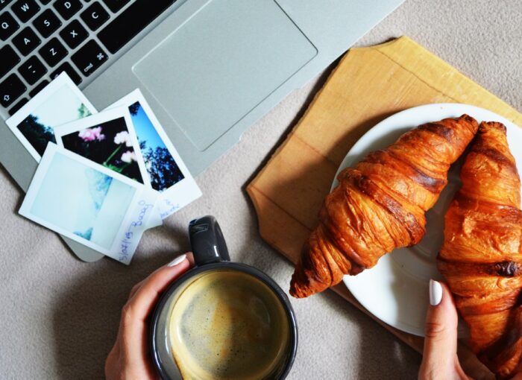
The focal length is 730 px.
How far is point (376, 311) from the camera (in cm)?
49.2
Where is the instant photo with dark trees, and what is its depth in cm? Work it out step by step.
Location: (154, 151)
Edge pixels: (133, 103), (170, 186)
Apparent size = √((170 - 133)² + (186 - 103)²) = 91 px
Actual size ≈ 6.4 cm
Depth = focal length · actual size / apparent size = 730 · 6.4 / 91 = 51.3 cm
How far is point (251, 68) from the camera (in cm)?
50.0
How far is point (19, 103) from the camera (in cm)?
50.1
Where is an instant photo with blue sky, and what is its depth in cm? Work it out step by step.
Location: (159, 157)
Edge pixels: (130, 93), (182, 206)
Apparent size = √((182 - 130)² + (206 - 93)²) = 124 px
Actual size ≈ 8.8 cm
Depth = focal length · actual size / apparent size = 730 · 8.8 / 124 = 51.8 cm
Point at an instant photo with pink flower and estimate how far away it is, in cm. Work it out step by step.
Location: (106, 142)
Edge pixels: (60, 126), (144, 163)
Apparent size = √((144 - 60)² + (163 - 126)²) = 92 px
Actual size ≈ 6.5 cm
Depth = focal length · actual size / apparent size = 730 · 6.5 / 92 = 51.6 cm
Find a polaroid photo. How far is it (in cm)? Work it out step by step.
Location: (89, 203)
Edge pixels: (33, 177), (144, 229)
Apparent size = √((144 - 33)² + (229 - 177)²) = 123 px
Actual size ≈ 8.7 cm
Depth = focal length · actual size / apparent size = 730 · 8.7 / 123 = 51.6 cm
